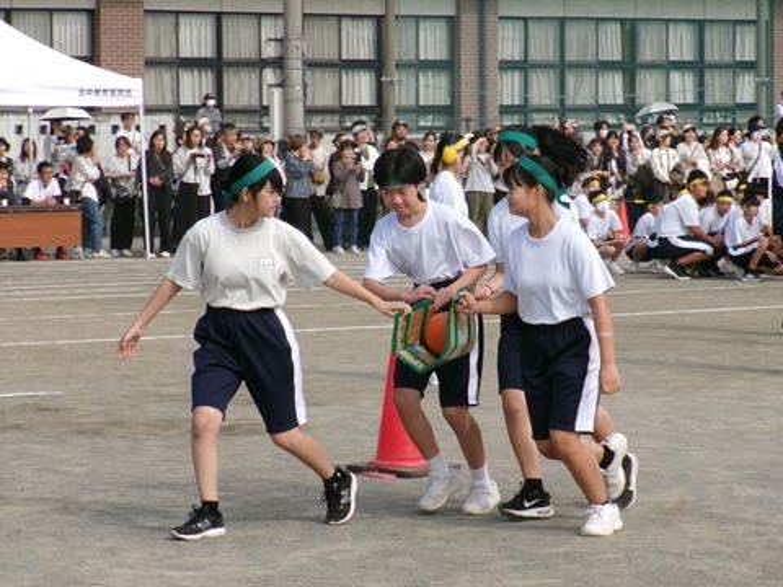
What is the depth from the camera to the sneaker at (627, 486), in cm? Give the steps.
Edge pixels: (634, 455), (620, 510)
Physical size parallel to the image plane ~ 22.8 cm
Size in the image = sqrt((634 - 620)**2 + (510 - 455)**2) = 57 px
Focal length ~ 3200 px
Distance = focal length * physical size / size in the image = 3200 * 22.8 / 57 = 1280.0 cm
